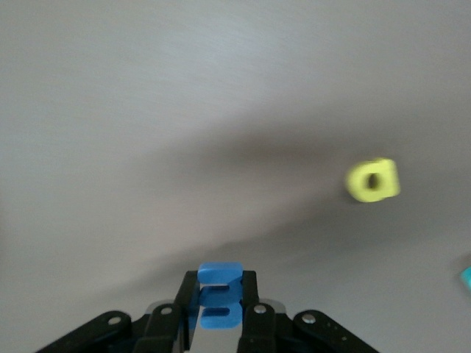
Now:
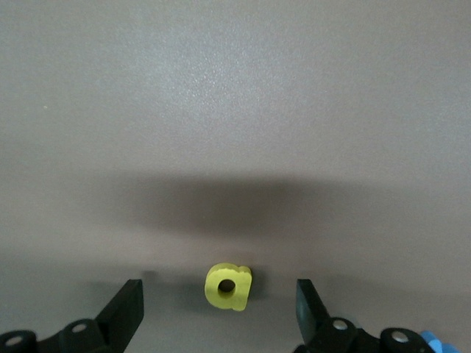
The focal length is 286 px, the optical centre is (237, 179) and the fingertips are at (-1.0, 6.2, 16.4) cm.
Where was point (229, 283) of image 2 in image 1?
[373, 176]
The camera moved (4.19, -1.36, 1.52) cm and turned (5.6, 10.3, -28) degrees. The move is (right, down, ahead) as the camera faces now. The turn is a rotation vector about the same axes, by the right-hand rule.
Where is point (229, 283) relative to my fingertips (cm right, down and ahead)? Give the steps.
In image 1: (373, 176)
Lens distortion: small
Without the rotation = (373, 176) rotated by (-5.6, -10.3, 28) degrees = (298, 252)
Disparity in x = 298 − 229 = 69 px
Pixels from centre = 298 − 237 = 61 px
Depth = (focal length × move right − pixels from centre × move ahead) / disparity = (286 × 4.19 − 61 × 1.52) / 69 = (1198.34 − 92.72) / 69 = 1105.62 / 69 = 16.0 cm
Right of the camera = (x − centre x) × depth / focal length = (229 − 237) × 16.0 / 286 = -0.4 cm
Down from the camera = (y − centre y) × depth / focal length = (283 − 179) × 16.0 / 286 = 5.8 cm
Offset = (right, down, depth) − fingertips = (-0.4, 5.8, 16.0) − (-1.0, 6.2, 16.4) = (0.6, -0.4, -0.4) cm
Between the fingers? yes
